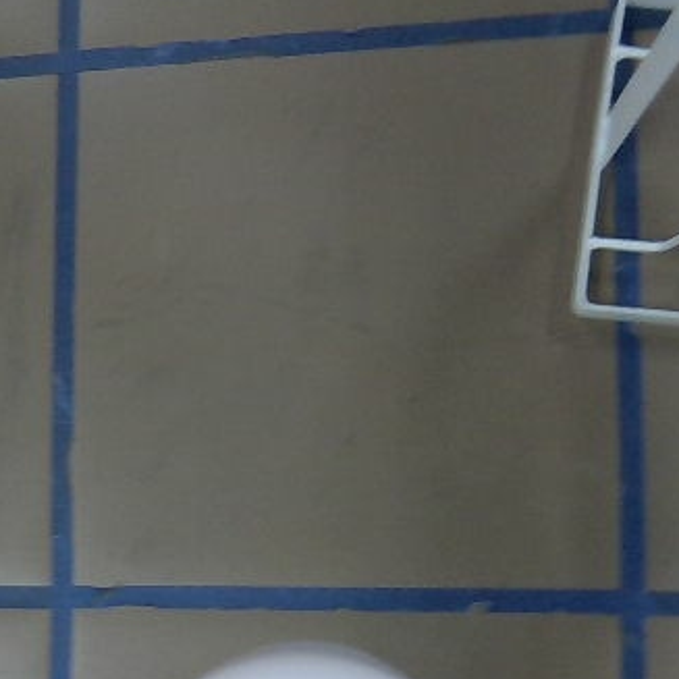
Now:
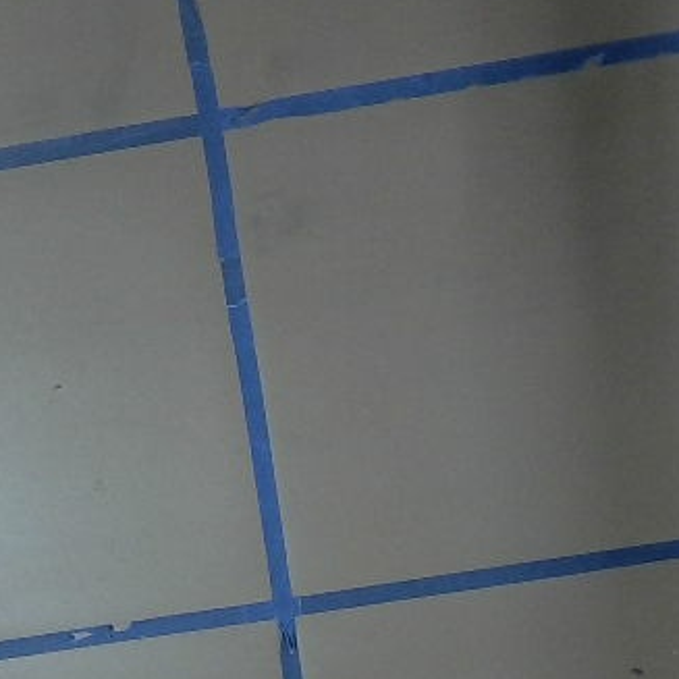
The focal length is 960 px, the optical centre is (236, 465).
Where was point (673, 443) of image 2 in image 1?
out of view
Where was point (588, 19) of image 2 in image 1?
[479, 561]
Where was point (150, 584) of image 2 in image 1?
out of view
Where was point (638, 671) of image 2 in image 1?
out of view
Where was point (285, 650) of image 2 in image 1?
out of view
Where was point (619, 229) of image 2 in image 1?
out of view
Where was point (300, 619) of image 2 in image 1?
out of view
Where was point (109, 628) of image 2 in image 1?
out of view
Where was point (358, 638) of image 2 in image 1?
out of view
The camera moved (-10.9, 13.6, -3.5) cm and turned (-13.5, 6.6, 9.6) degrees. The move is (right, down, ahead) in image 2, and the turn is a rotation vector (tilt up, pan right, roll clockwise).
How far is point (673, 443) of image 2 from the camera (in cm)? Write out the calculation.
In image 1: out of view, so can't triangulate
Depth ≈ 47.4 cm
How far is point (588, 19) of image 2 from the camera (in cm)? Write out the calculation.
In image 1: (479, 561)
Lens distortion: small
With the camera's turn undone = (479, 561) rotated by (13.5, -6.6, -9.6) degrees = (359, 303)
Parallax in y = 303 - 19 = 284 px
Pixels from centre = 303 - 465 = -162 px
Depth = (focal length · move down - pixels from centre · move ahead) / parallax = (960 · 13.6 - (-162) · (-3.5)) / 284 = (13056 - 567) / 284 = 12489 / 284 = 44.0 cm
